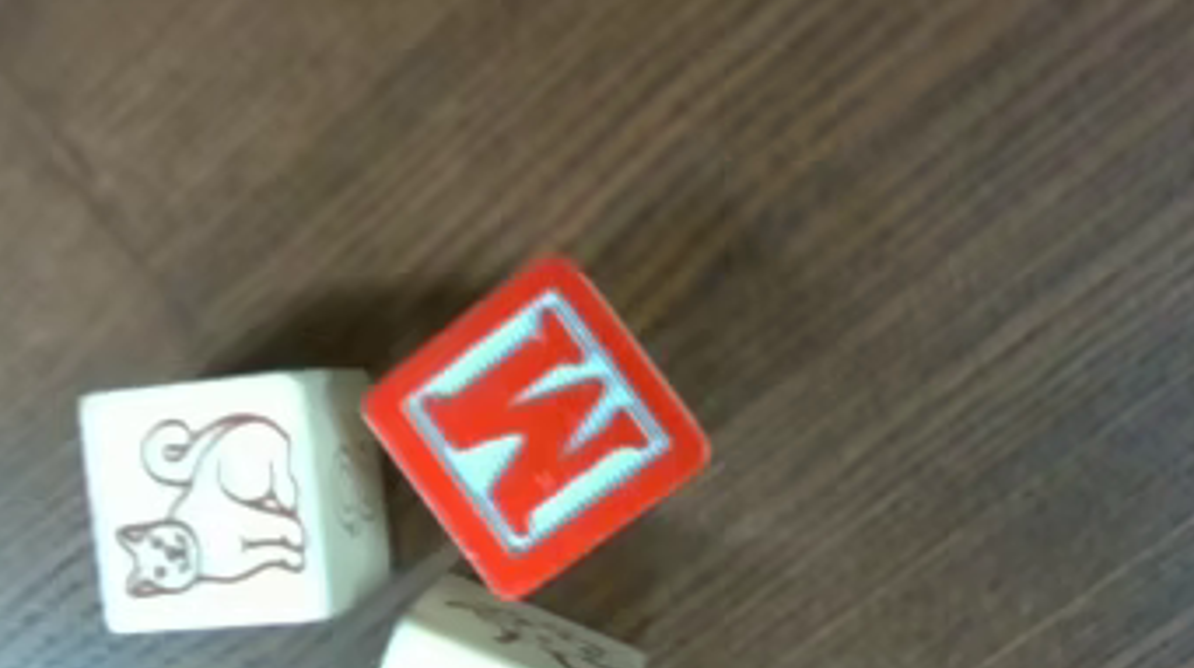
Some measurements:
Assess: is the red block at 544,438 narrow enough for a finger spread of 6 centimeters?
(1) Yes
(2) No
=> 1
Which way must the red block at 544,438 move to reach the cat-picture block at 232,459, left or right?
(1) left
(2) right
=> 1
